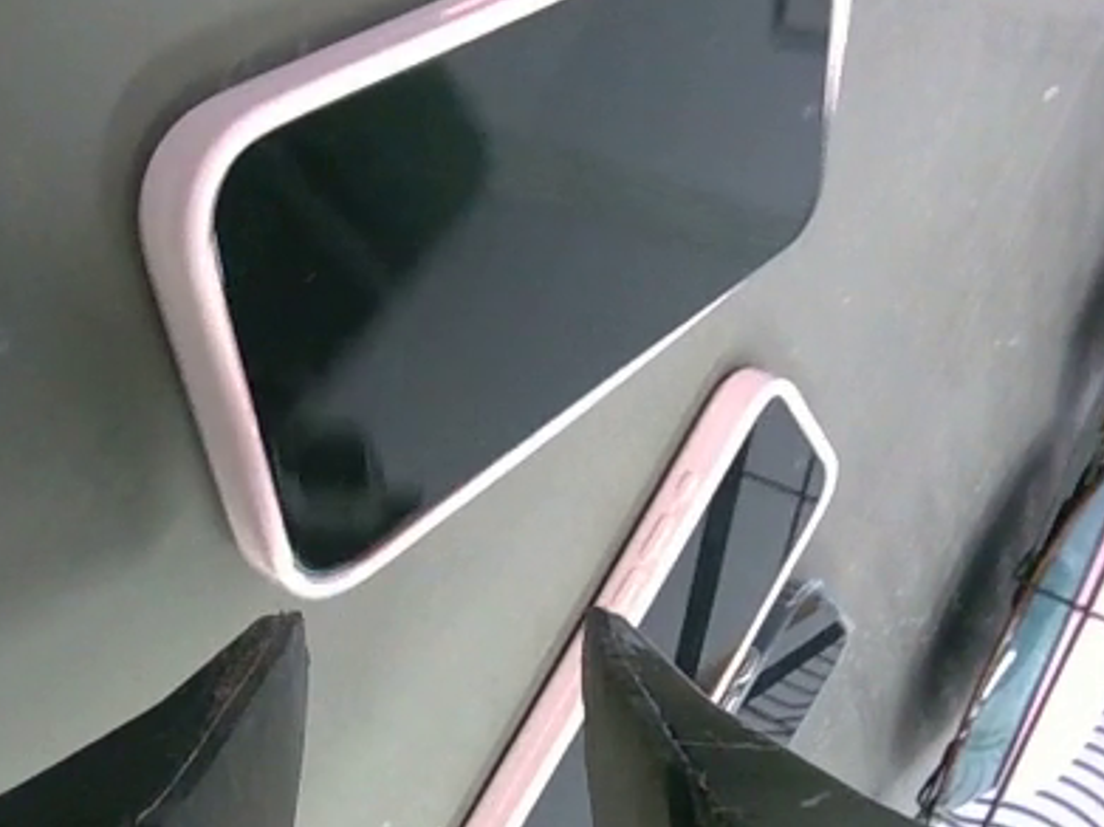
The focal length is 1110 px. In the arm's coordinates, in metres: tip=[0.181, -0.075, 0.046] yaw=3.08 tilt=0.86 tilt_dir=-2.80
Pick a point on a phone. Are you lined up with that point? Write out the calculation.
Phone: at (422, 238)
Where the gripper would land if lowered straight down: (314, 562)
Gap right in the image: about 0.022 m
Gap up in the image: about 0.043 m
Image right, in the arm's axes = (cos(yaw), sin(yaw)) = (cos(3.08), sin(3.08)) = (-0.998, 0.062)
Image up, in the arm's axes = (-sin(yaw), cos(yaw)) = (-0.062, -0.998)
Move = gap right * image right + gap up * image up = 0.022 * (-0.998, 0.062) + 0.043 * (-0.062, -0.998) = (-0.025, -0.042) m
New position = tip + move = (0.181, -0.075) + (-0.025, -0.042) = (0.156, -0.117) m
Length of the move = sqrt((-0.025)^2 + (-0.042)^2) = 0.049 m
Lined up (within 0.02 m)? 0.049 >= 0.02, so no
